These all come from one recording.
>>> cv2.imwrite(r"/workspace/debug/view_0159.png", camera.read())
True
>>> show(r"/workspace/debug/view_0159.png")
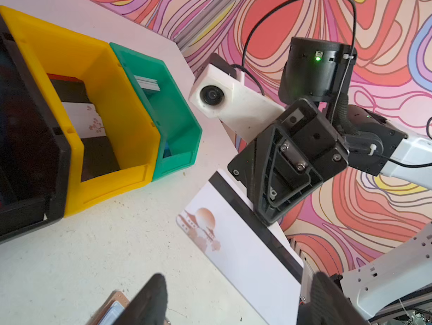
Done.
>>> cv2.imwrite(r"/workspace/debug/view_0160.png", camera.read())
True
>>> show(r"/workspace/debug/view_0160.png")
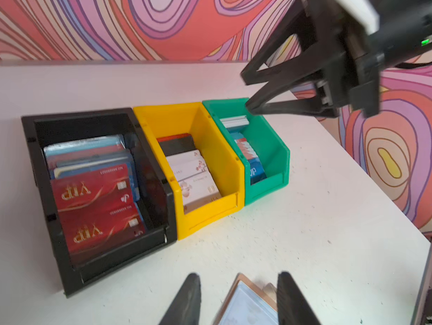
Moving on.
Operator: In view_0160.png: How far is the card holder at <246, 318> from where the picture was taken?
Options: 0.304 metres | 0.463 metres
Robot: 0.304 metres
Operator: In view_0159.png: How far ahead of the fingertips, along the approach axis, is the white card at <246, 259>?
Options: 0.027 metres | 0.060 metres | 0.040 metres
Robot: 0.027 metres
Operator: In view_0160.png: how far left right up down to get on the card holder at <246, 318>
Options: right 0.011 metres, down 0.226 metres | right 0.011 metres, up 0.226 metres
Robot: right 0.011 metres, down 0.226 metres
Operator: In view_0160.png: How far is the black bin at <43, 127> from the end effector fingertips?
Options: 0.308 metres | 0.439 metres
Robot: 0.308 metres
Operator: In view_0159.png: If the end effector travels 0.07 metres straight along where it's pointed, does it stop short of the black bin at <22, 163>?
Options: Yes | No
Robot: Yes
